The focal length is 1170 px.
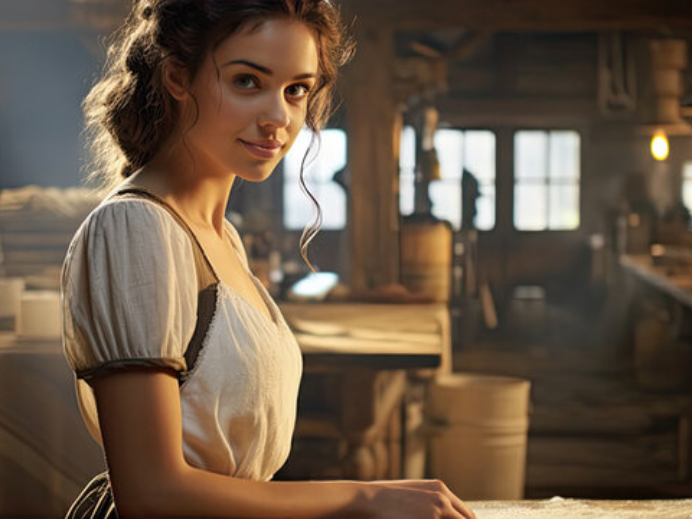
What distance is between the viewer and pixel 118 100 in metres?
1.40

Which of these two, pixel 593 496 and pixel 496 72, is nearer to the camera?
pixel 593 496

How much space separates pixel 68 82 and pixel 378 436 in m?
6.45

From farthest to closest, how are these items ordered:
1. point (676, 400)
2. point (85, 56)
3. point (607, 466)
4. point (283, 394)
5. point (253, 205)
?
point (253, 205), point (85, 56), point (676, 400), point (607, 466), point (283, 394)

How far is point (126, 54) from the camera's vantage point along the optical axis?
1402 millimetres

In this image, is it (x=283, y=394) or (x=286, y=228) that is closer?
(x=283, y=394)

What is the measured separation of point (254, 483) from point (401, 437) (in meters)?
3.59

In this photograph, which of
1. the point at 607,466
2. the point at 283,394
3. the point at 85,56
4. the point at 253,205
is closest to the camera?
the point at 283,394

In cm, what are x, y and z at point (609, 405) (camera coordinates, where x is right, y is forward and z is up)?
(176, 788, -98)

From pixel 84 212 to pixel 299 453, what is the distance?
1.34m

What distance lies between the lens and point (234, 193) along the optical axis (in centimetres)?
1143

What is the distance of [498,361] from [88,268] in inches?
350

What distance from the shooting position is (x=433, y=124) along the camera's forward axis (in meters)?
9.29

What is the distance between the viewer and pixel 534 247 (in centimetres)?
1325

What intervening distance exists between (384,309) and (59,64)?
5.52m

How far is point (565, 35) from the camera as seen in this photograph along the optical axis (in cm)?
1264

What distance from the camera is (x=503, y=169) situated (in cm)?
1321

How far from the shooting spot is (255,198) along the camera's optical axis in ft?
39.9

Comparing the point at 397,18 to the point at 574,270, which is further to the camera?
the point at 574,270

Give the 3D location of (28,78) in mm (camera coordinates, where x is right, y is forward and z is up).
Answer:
(-2690, 9825, 1531)

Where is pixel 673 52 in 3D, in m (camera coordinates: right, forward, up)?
(1.94, 6.97, 1.22)

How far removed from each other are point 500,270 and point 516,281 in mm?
224

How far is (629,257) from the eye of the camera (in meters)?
10.4
